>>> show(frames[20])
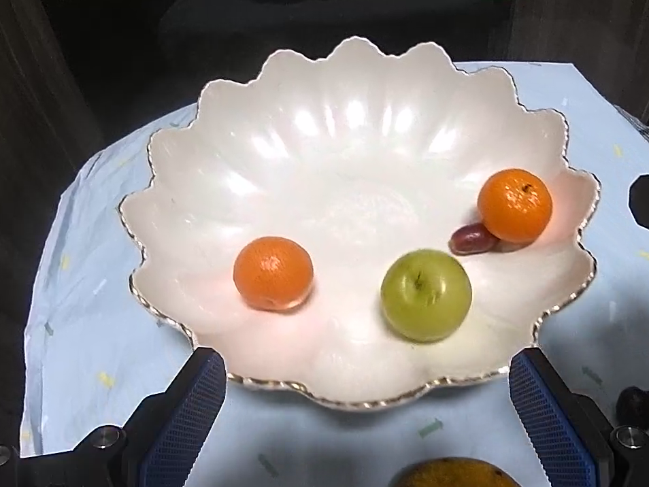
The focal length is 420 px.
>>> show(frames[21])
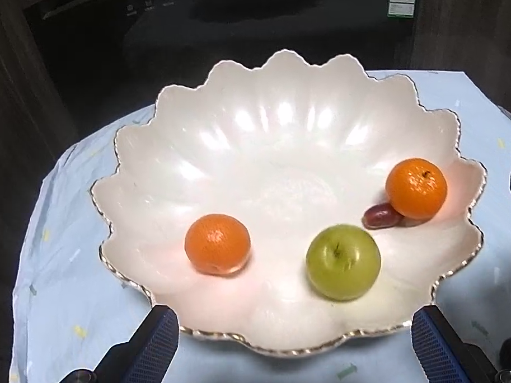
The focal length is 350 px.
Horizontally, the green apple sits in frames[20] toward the right.
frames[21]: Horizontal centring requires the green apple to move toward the left.
